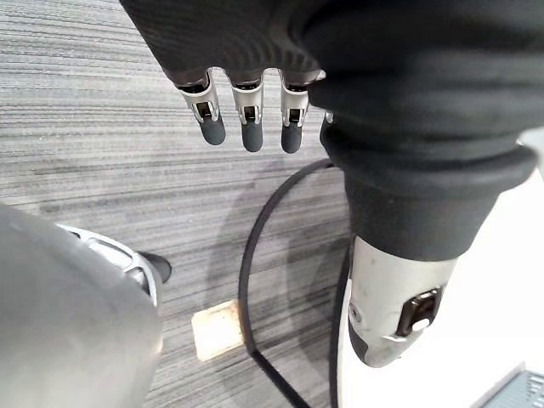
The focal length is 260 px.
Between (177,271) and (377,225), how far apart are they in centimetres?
53.4

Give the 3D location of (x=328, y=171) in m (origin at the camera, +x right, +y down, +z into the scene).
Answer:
(0.132, -0.109, 0.686)

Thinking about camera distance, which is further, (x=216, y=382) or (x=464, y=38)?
(x=216, y=382)

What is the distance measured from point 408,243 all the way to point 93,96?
1.959 ft

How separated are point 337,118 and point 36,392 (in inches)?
6.09

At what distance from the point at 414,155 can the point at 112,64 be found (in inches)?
24.11

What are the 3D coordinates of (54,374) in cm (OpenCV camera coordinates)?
(-10.0, 7.3, 11.3)

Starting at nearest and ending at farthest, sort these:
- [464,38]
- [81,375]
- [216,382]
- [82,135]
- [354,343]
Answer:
[464,38]
[354,343]
[81,375]
[82,135]
[216,382]

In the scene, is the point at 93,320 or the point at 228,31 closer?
the point at 228,31

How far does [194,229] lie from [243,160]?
0.187 meters

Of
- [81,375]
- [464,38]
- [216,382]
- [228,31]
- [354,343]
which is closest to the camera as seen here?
[464,38]

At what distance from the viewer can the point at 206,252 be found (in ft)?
1.826

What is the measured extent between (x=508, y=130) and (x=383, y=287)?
0.157 feet

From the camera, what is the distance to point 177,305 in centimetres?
53.0

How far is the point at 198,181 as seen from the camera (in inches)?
21.55

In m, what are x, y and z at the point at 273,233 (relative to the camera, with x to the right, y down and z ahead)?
(-0.015, 0.052, 0.615)

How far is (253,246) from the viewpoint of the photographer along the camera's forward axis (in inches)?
23.47

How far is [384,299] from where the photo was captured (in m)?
0.077

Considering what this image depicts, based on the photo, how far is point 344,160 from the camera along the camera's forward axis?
6.6 cm

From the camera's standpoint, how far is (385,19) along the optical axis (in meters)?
0.042

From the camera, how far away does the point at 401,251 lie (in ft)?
0.222

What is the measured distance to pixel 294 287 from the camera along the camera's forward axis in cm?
64.3

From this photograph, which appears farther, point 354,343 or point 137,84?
point 137,84
